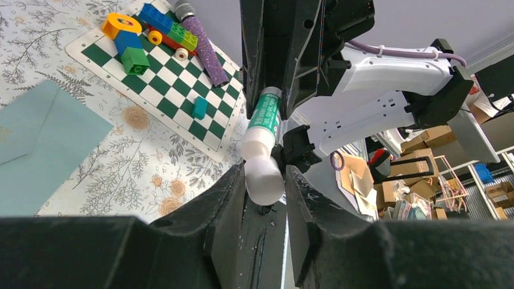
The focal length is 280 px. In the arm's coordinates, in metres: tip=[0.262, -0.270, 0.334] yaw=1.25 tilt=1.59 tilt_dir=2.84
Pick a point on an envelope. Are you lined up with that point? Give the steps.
Envelope: at (49, 131)
Going straight down, the gripper lands at: (263, 170)
Gap right in the picture ~ -0.111 m
Gap up in the picture ~ 0.170 m
Picture right, in the arm's axes = (cos(yaw), sin(yaw)) = (cos(1.25), sin(1.25)) = (0.315, 0.949)
Picture up, in the arm's axes = (-sin(yaw), cos(yaw)) = (-0.949, 0.315)
Move = gap right * picture right + gap up * picture up = -0.111 * (0.315, 0.949) + 0.170 * (-0.949, 0.315) = (-0.196, -0.052) m
Target = tip + move = (0.262, -0.270) + (-0.196, -0.052) = (0.066, -0.322) m
Distance to move = sqrt((-0.196)**2 + (-0.052)**2) = 0.203 m
Lined up (within 0.02 m)? 0.203 >= 0.02, so no
